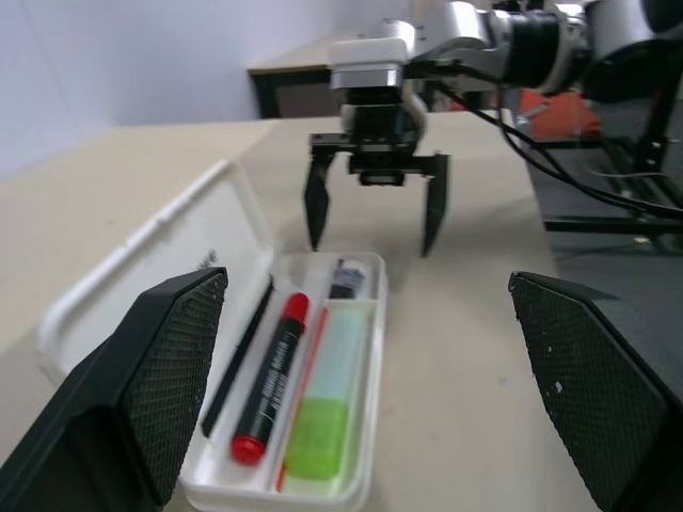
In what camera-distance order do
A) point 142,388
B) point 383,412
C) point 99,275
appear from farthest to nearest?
point 383,412 > point 99,275 > point 142,388

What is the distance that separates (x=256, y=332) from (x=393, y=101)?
187mm

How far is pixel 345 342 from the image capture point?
27.1cm

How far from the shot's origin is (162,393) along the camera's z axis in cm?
6.7

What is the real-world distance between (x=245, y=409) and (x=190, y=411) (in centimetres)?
15.9

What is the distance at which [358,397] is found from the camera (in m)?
0.240

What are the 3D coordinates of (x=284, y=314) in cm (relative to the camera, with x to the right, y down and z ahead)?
(-3.9, 3.9, 29.2)

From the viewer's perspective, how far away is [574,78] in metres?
0.336

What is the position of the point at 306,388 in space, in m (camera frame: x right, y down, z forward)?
(-0.019, 0.075, 0.241)

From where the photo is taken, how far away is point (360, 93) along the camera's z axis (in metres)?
0.290

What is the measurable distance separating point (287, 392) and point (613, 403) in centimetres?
20.4

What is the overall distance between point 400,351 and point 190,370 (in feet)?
0.662

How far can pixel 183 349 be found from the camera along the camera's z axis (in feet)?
0.249

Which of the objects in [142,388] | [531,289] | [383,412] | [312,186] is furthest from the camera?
[312,186]

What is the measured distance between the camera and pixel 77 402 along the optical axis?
0.056m

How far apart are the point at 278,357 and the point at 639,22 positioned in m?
0.344

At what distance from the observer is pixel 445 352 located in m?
0.262

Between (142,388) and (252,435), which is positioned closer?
(142,388)

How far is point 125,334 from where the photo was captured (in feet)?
0.217

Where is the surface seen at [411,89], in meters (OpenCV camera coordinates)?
(0.051, -0.123, 0.307)

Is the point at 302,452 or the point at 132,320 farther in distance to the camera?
the point at 302,452

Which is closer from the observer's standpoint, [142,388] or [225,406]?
[142,388]

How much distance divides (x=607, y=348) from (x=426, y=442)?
0.166 metres
